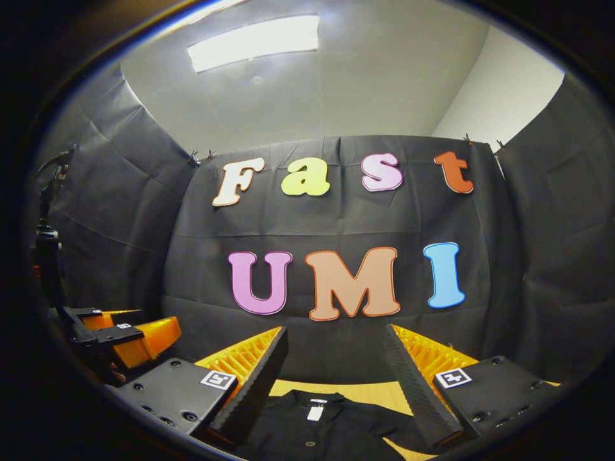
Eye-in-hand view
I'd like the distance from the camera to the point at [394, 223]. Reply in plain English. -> Measured from the camera, the point at [394, 223] is 32.1 in away.
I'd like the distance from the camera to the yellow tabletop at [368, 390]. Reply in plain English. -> Measured from the camera, the yellow tabletop at [368, 390] is 21.8 in away.
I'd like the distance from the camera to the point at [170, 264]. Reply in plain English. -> Measured from the camera, the point at [170, 264] is 37.6 in away.
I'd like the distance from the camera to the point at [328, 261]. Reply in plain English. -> Measured from the camera, the point at [328, 261] is 31.6 in away.
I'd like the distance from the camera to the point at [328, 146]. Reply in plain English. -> Measured from the camera, the point at [328, 146] is 42.2 in away.
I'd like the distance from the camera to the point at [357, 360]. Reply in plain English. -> Measured from the camera, the point at [357, 360] is 25.5 in away.
